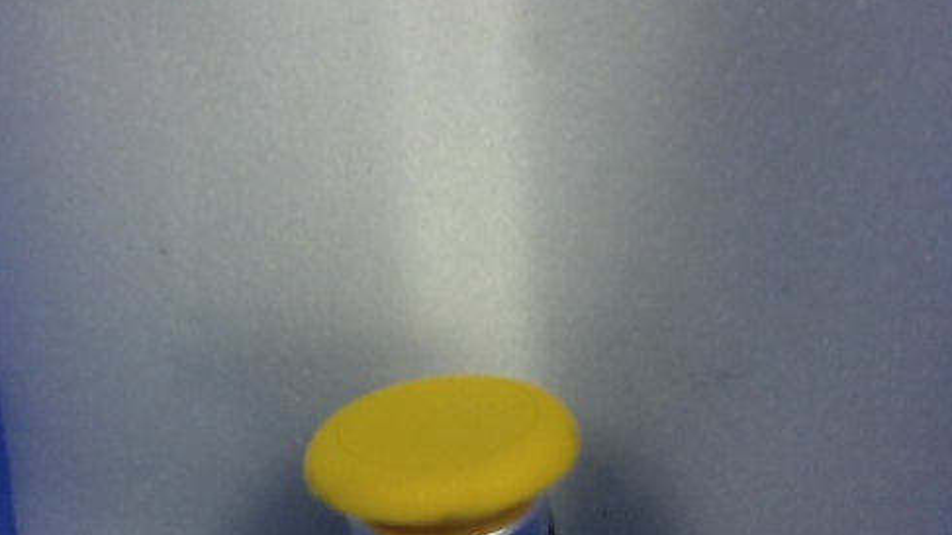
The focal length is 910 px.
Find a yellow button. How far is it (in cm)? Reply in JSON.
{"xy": [441, 451], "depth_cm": 13.8}
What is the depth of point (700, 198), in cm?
15.5
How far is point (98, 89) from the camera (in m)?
0.151
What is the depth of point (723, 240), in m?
0.156
